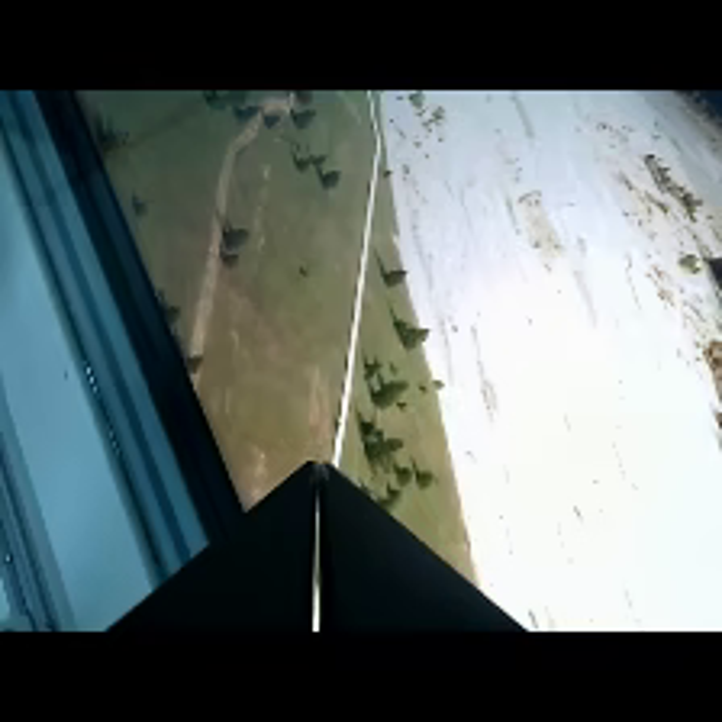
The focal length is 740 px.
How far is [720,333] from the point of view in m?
0.414

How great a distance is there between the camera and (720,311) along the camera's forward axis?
418 mm
